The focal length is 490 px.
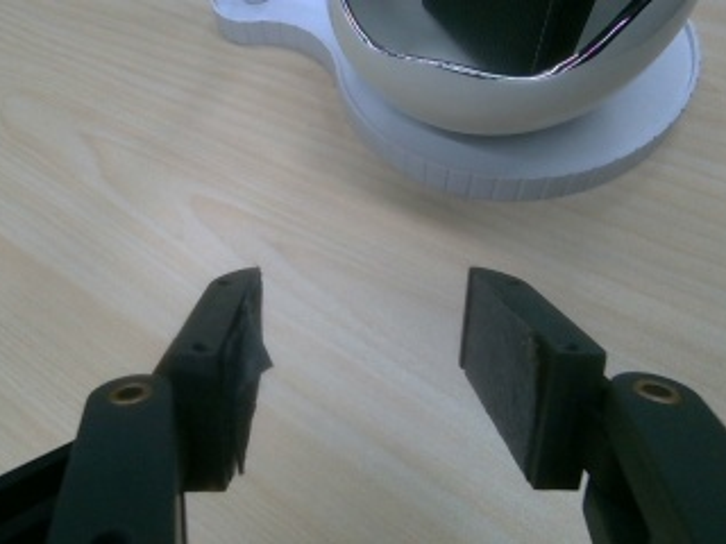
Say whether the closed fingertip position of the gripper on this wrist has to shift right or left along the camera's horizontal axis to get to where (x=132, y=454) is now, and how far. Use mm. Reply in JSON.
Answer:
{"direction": "left", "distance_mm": 25}

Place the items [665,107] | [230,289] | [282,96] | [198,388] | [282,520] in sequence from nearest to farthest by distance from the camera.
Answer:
1. [198,388]
2. [230,289]
3. [282,520]
4. [665,107]
5. [282,96]

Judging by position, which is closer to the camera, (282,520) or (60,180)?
(282,520)

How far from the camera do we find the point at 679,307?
20.2cm

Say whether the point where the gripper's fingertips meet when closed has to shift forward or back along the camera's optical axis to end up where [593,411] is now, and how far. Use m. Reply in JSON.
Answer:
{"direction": "back", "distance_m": 0.037}

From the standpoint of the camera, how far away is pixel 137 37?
0.292 m

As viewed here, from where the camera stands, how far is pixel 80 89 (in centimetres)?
27.6

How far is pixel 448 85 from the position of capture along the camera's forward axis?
17.4 cm

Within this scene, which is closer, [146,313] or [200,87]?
[146,313]

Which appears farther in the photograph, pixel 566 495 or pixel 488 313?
pixel 566 495

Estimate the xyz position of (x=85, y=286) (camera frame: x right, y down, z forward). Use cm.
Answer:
(-12.9, 0.7, 21.8)

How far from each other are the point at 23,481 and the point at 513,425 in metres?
0.073

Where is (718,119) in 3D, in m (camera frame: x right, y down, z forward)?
(0.163, -0.071, 0.242)

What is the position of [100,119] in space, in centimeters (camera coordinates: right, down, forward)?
(-14.8, -8.6, 26.4)

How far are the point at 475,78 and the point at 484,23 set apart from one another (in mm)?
44

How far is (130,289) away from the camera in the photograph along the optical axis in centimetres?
21.6

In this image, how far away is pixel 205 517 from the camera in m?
0.173

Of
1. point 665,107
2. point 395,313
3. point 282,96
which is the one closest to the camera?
point 395,313

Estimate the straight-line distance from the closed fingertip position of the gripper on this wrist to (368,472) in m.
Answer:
0.094

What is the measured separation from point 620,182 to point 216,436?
21.7 cm

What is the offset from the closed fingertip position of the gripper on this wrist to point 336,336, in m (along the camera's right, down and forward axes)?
(-0.010, 0.020, 0.090)

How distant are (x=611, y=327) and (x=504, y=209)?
6.5cm

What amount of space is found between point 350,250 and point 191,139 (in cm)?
10.9

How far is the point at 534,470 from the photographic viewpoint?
3.12 inches

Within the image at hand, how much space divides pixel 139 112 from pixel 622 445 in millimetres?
277

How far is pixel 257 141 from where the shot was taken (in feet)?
0.821

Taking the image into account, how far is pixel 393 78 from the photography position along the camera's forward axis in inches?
7.23
